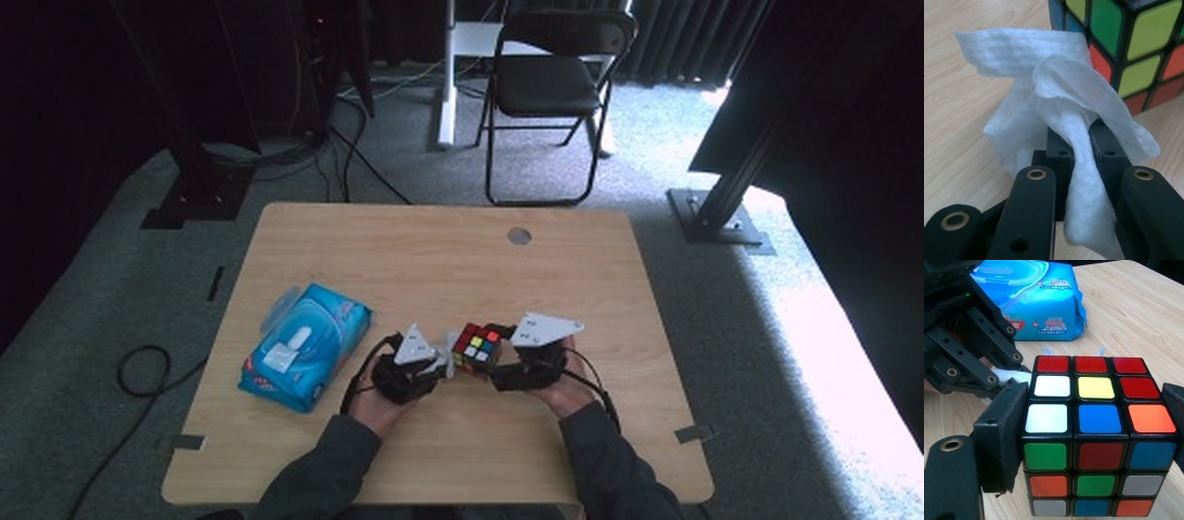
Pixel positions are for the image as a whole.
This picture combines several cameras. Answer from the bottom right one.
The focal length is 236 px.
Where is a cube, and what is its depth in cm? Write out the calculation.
Position in the image: (1093, 423)
Edges: (1022, 435), (1180, 435)
Apparent size = 1180 - 1022 = 158 px
True size ≈ 4.9 cm
Distance = focal length · true size / apparent size = 236 · 4.9 / 158 = 7.3 cm
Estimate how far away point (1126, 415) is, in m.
0.077
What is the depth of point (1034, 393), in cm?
8.4
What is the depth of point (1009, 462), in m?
0.067
